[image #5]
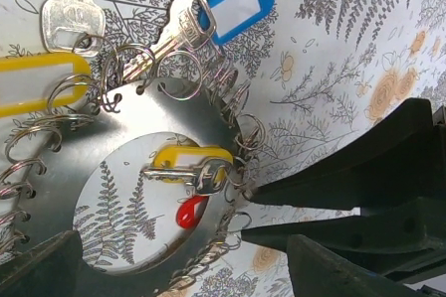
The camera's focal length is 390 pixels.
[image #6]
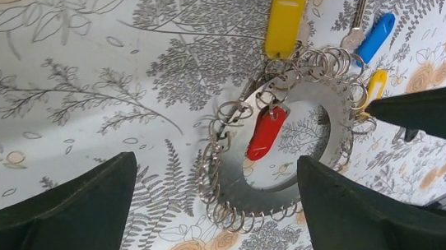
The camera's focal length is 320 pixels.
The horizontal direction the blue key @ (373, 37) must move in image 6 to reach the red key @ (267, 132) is left.
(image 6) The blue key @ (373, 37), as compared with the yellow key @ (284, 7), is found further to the right in the image.
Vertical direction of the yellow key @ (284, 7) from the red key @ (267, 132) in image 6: up
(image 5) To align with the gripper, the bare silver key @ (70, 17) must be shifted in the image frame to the right.
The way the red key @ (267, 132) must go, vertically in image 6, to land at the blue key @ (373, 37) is up.
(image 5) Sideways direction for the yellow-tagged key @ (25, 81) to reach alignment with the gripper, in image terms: right.
